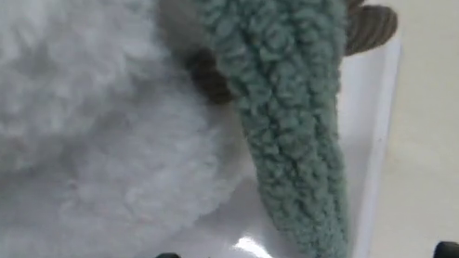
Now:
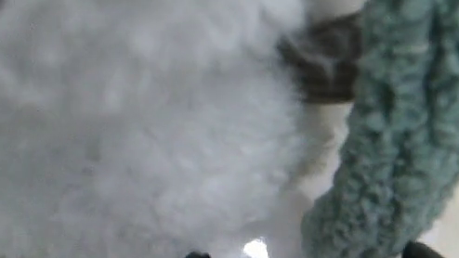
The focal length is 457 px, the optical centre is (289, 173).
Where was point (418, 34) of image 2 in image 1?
[236, 43]
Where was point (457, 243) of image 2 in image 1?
[399, 186]
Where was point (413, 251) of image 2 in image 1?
on the gripper
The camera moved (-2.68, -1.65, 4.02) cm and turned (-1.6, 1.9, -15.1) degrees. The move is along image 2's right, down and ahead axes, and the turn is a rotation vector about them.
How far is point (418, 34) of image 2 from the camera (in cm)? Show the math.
Same point in image 1: (236, 43)
Lens distortion: small
With the camera's turn undone = (236, 43) rotated by (1.6, -1.9, 15.1) degrees = (258, 17)
Parallax in x = 258 − 418 = -160 px
Pixels from centre = 258 − 289 = -31 px
Depth = (focal length × move right − pixels from centre × move ahead) / parallax = (457 × (-2.68) − (-31) × 4.02) / (-160) = (-1224.76 − (-124.62)) / (-160) = -1100.14 / (-160) = 6.9 cm
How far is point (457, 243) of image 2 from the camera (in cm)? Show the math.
Same point in image 1: (399, 186)
Lens distortion: small
With the camera's turn undone = (399, 186) rotated by (1.6, -1.9, 15.1) degrees = (378, 199)
Parallax in x = 378 − 457 = -79 px
Pixels from centre = 378 − 289 = 89 px
Depth = (focal length × move right − pixels from centre × move ahead) / parallax = (457 × (-2.68) − 89 × 4.02) / (-79) = (-1224.76 − 357.78) / (-79) = -1582.54 / (-79) = 20.0 cm
